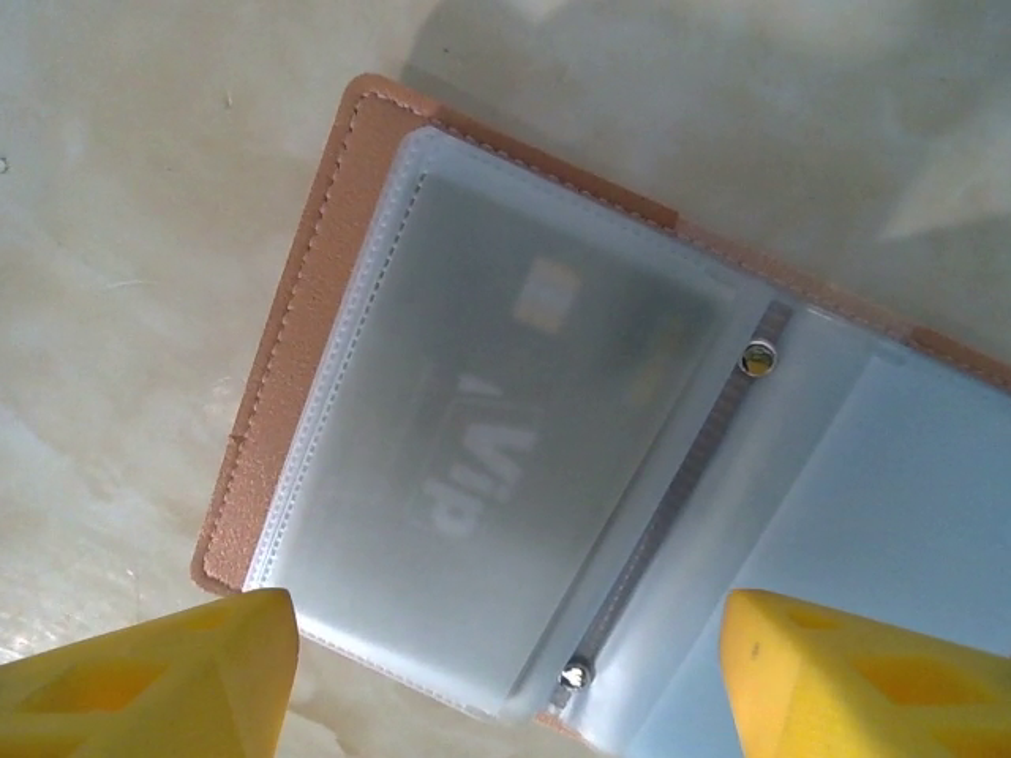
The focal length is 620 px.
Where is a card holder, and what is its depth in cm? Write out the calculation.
Location: (542, 414)
Edge pixels: (269, 323), (949, 637)
Apparent size = √((949 − 269)² + (637 − 323)²) = 749 px
Real size ≈ 13.9 cm
Distance from the camera = focal length × real size ÷ apparent size = 620 × 13.9 ÷ 749 = 11.5 cm
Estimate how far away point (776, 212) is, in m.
0.105
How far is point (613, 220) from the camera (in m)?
0.101
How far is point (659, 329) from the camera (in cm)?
10.3
